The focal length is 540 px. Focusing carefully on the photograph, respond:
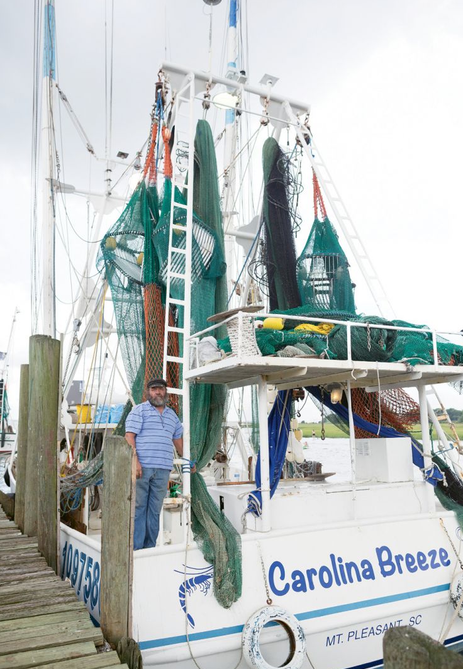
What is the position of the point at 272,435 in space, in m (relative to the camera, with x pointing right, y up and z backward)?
(0.52, -1.29, -6.85)

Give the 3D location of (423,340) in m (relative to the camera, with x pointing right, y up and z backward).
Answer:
(2.33, -0.07, -6.57)

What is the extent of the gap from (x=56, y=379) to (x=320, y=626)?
3.89 m

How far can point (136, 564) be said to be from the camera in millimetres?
4895

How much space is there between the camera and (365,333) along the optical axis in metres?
6.06

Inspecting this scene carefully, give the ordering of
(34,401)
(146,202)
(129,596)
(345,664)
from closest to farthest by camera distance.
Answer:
(129,596), (345,664), (34,401), (146,202)

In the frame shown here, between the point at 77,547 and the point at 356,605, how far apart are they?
3056 mm

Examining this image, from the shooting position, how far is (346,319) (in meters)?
6.79

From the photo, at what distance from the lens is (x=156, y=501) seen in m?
5.45

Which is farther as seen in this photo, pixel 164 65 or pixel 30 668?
pixel 164 65

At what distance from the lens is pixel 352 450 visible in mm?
6875

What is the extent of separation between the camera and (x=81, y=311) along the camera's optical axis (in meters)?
11.8

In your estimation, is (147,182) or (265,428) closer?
(265,428)

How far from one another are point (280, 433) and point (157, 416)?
6.02 feet

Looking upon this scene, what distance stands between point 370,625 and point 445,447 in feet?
8.51

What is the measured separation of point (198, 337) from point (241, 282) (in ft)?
18.3

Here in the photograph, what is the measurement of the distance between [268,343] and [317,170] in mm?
3431

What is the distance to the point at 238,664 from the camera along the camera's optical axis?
4949 mm

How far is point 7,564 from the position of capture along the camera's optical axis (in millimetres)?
5526

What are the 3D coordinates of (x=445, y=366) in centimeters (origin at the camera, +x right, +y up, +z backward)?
(261, -39, -658)

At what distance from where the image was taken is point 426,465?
689 centimetres

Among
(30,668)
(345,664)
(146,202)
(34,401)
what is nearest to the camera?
(30,668)

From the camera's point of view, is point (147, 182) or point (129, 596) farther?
point (147, 182)
